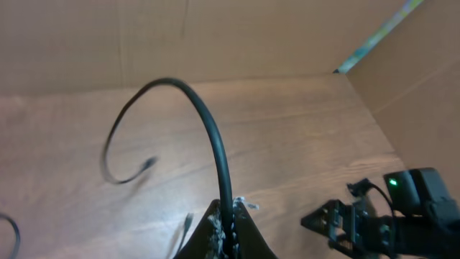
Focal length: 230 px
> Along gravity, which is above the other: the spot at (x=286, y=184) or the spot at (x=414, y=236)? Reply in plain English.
The spot at (x=414, y=236) is higher.
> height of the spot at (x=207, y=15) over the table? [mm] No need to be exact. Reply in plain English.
It's 237 millimeters up.
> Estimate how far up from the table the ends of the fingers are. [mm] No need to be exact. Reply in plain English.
I'd estimate 477 millimeters.
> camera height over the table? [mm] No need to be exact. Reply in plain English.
The camera is at 572 millimeters.
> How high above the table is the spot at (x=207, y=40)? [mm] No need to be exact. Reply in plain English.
It's 163 millimeters up.
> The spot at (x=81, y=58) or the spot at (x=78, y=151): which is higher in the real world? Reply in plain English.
It's the spot at (x=81, y=58).
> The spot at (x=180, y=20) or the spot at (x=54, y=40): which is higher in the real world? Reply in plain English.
The spot at (x=180, y=20) is higher.
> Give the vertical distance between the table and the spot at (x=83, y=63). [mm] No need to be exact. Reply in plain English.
It's 92 millimeters up.
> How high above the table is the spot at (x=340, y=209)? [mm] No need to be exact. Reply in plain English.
Its height is 227 millimeters.
